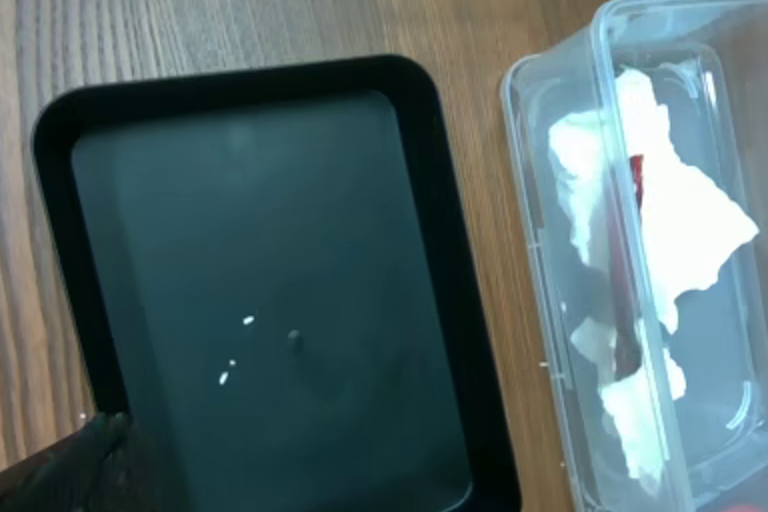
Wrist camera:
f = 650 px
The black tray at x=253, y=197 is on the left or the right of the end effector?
left
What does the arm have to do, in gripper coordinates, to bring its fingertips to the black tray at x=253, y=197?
11.1 cm to the left / 6.7 cm down / 23.9 cm forward
